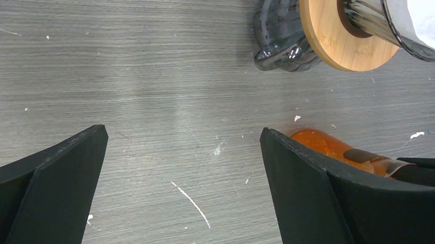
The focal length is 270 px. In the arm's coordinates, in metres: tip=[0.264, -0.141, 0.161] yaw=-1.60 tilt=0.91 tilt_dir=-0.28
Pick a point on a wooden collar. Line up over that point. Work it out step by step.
Wooden collar: pixel (325, 15)
Spot straight below the gripper: (142, 117)
Error right in the picture ≈ 0.135 m
Error up in the picture ≈ 0.091 m
Picture right, in the arm's axes = (cos(yaw), sin(yaw)) = (cos(-1.60), sin(-1.60)) = (-0.029, -1.000)
Picture up, in the arm's axes = (-sin(yaw), cos(yaw)) = (1.000, -0.029)
Move = error right × picture right + error up × picture up = 0.135 × (-0.029, -1.000) + 0.091 × (1.000, -0.029) = (0.087, -0.138) m
Target = tip + move = (0.264, -0.141) + (0.087, -0.138) = (0.351, -0.279) m
Distance to move = √(0.087² + (-0.138)²) = 0.163 m
Lined up before the move (within 0.02 m)? 0.163 ≥ 0.02, so no
